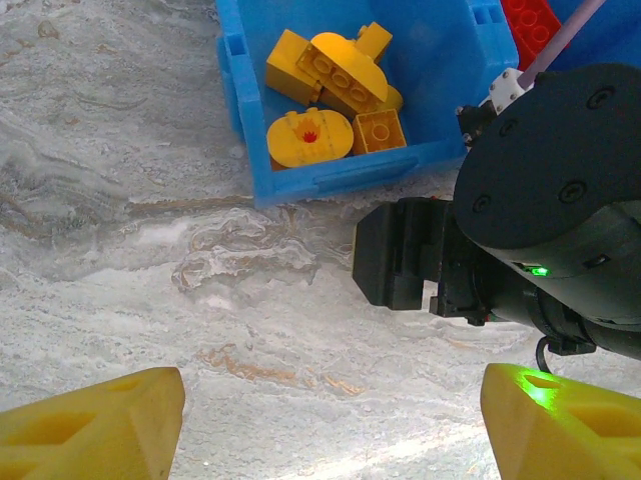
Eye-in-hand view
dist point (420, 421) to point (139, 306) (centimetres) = 22.4
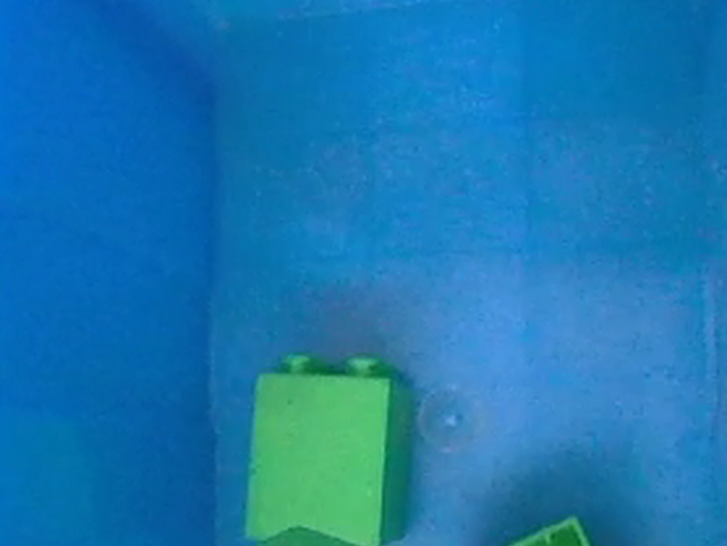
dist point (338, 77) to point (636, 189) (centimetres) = 8.3
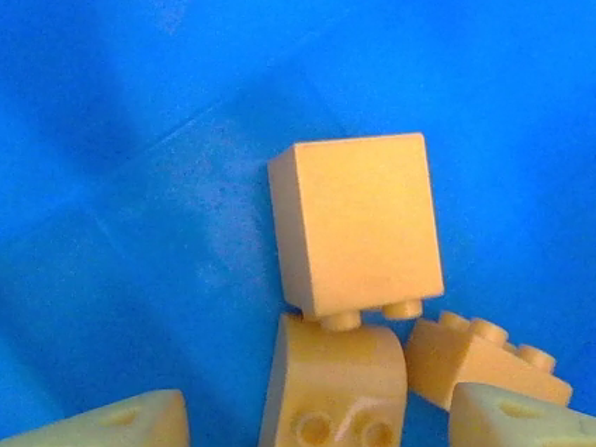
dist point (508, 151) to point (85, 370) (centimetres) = 13.7
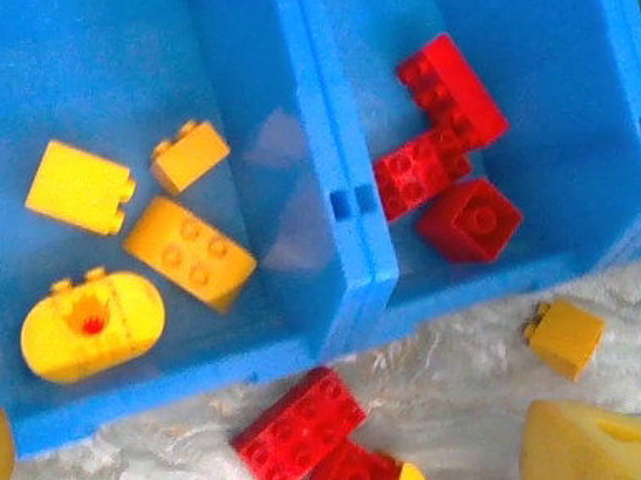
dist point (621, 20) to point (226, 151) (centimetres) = 19.0
